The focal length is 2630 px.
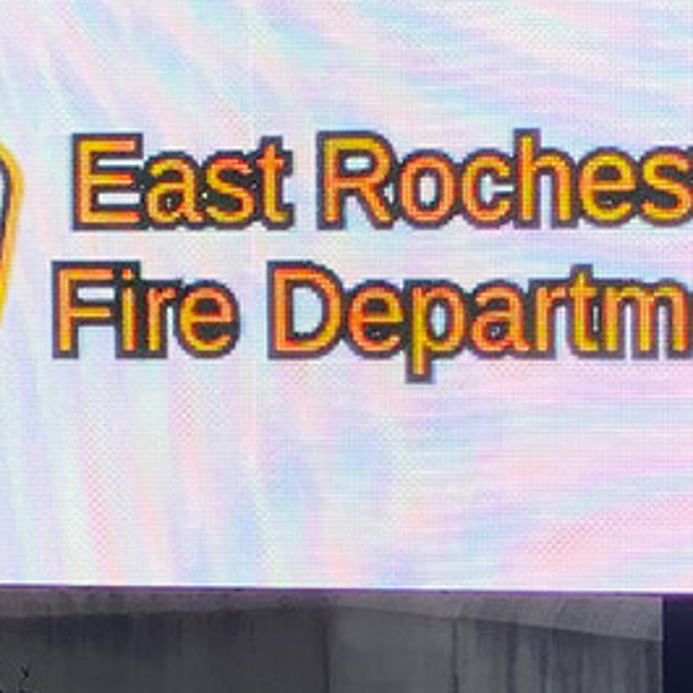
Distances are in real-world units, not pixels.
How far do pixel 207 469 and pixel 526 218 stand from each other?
3.04ft

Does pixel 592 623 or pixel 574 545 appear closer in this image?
pixel 574 545

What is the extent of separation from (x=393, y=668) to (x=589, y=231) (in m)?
5.23

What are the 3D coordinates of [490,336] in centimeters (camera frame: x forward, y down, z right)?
(586, -2, 32)

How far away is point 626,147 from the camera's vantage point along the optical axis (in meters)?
5.78

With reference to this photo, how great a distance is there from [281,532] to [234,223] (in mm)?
706

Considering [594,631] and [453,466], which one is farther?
[594,631]

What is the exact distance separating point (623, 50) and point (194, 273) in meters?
1.08

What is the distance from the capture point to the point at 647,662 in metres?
9.49

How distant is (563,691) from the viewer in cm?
988

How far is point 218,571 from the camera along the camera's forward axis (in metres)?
6.01

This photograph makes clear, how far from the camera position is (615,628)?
31.7ft

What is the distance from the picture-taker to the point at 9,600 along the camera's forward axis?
10649 millimetres

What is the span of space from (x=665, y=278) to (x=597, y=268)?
150 millimetres

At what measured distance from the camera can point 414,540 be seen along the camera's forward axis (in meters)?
5.91

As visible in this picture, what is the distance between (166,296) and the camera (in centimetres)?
599

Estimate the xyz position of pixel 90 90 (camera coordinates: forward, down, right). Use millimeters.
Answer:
(6015, -586, -586)

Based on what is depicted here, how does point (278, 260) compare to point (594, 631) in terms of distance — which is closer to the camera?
point (278, 260)

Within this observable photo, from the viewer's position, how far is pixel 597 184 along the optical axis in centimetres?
579

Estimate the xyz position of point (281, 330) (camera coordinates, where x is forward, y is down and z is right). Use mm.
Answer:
(5944, -35, -148)

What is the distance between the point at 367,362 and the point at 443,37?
2.43ft
